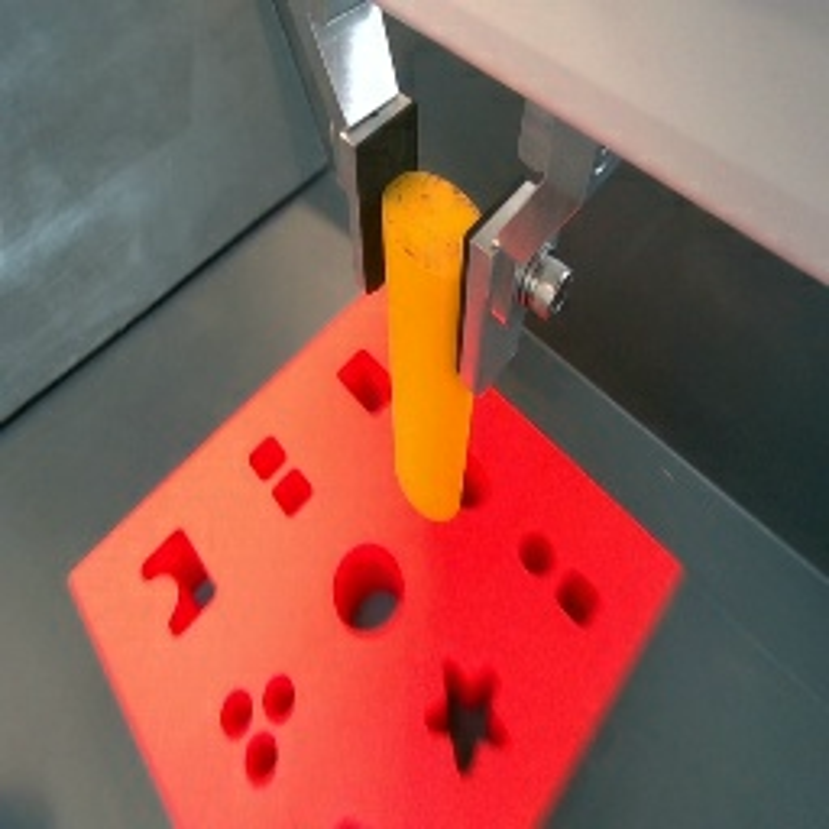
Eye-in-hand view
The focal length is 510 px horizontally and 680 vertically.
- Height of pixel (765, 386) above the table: 5.8 centimeters.
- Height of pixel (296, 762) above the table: 5.0 centimeters.
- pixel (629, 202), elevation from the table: 9.4 centimeters.
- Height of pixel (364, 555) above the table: 4.1 centimeters.
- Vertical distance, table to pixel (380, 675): 4.9 centimeters.
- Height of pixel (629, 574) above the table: 4.8 centimeters.
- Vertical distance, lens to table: 29.2 centimeters.
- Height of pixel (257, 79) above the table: 5.6 centimeters.
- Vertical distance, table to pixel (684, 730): 0.0 centimeters.
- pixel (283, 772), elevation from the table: 5.0 centimeters.
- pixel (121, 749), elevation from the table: 0.0 centimeters.
